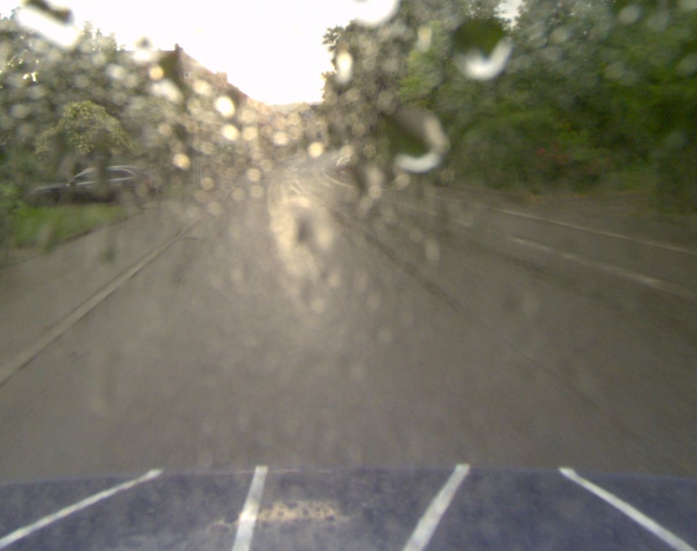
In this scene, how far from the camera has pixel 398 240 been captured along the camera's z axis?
11963 millimetres

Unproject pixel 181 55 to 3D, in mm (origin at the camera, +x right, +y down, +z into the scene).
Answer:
(-19559, -25173, 63937)

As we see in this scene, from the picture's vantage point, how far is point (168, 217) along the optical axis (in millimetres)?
17672

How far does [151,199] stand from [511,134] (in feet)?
39.8

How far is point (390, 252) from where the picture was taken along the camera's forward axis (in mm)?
10476

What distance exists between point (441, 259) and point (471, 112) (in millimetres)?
14140

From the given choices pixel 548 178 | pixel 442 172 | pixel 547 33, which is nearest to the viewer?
pixel 548 178

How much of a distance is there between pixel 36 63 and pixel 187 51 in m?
31.0

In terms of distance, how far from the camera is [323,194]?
2609 cm

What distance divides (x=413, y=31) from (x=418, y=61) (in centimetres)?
518

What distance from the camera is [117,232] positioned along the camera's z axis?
561 inches

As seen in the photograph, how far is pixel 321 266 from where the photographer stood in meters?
9.21

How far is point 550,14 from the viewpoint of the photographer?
22200mm

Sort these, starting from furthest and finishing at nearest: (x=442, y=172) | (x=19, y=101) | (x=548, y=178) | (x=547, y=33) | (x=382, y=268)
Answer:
(x=19, y=101)
(x=442, y=172)
(x=547, y=33)
(x=548, y=178)
(x=382, y=268)

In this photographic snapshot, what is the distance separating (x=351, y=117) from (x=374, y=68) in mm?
10406

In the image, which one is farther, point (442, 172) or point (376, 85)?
point (376, 85)

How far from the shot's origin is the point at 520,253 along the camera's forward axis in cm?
995

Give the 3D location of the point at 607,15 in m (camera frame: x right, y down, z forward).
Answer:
(7.63, -7.83, 18.06)

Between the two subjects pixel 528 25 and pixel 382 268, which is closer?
pixel 382 268

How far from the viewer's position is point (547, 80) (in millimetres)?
22608

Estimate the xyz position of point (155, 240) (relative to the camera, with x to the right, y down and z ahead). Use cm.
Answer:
(-425, -73, 1251)

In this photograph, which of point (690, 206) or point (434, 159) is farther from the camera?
point (434, 159)

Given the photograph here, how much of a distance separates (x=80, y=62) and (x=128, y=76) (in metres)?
13.0
